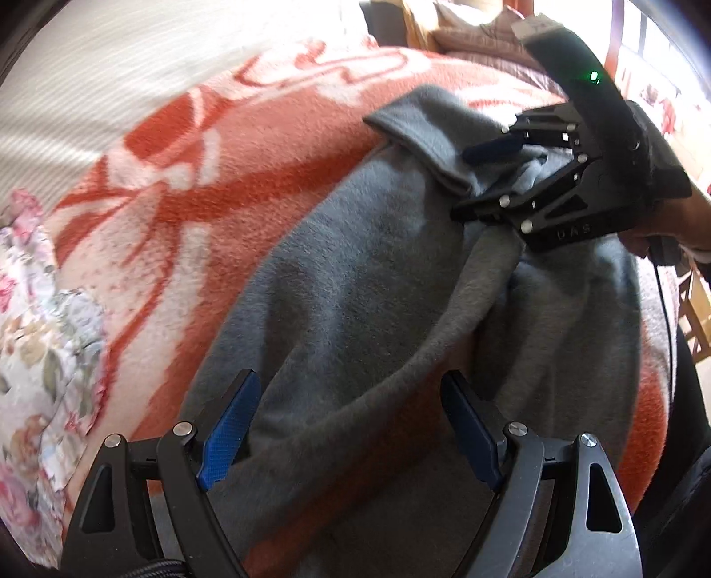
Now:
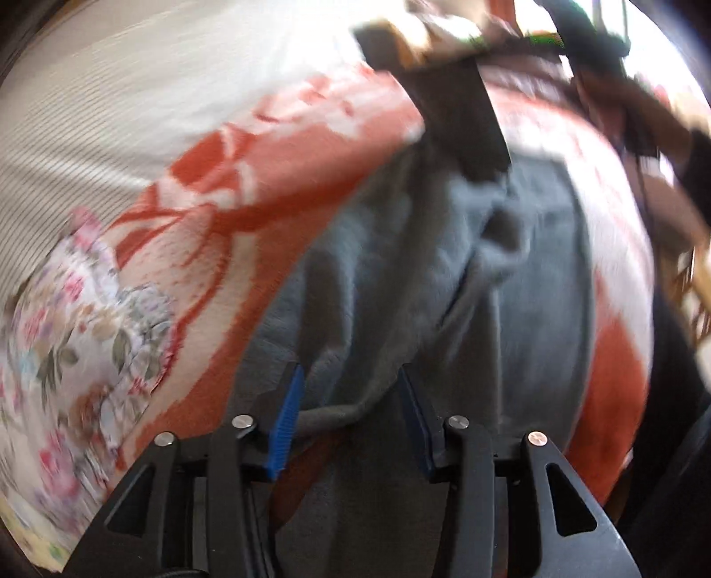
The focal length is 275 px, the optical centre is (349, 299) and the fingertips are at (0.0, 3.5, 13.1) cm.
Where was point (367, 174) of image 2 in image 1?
[364, 148]
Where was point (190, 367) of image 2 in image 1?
[125, 410]
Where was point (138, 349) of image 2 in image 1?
[71, 374]
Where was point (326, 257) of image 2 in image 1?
[298, 262]
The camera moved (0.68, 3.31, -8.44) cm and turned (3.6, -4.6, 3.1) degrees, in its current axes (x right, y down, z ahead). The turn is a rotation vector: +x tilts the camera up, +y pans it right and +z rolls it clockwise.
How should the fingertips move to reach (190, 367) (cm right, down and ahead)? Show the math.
Match in image 1: (125, 410)
Lens distortion: too large to triangulate
Depth by eye ≈ 22.9 cm
Right of the camera ≈ -15.4 cm
Down from the camera ≈ 6.5 cm
From the fingertips = (right, down, depth) − fingertips = (-15.4, 6.5, 22.9) − (0.0, 3.5, 13.1) = (-15.4, 3.0, 9.8) cm
Between the fingers? no
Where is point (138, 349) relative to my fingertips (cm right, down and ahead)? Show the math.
Match in image 1: (71, 374)
Lens distortion: too large to triangulate
Depth by eye ≈ 23.7 cm
Right of the camera ≈ -23.7 cm
Down from the camera ≈ 5.5 cm
From the fingertips = (right, down, depth) − fingertips = (-23.7, 5.5, 23.7) − (0.0, 3.5, 13.1) = (-23.7, 2.0, 10.6) cm
Between the fingers? no
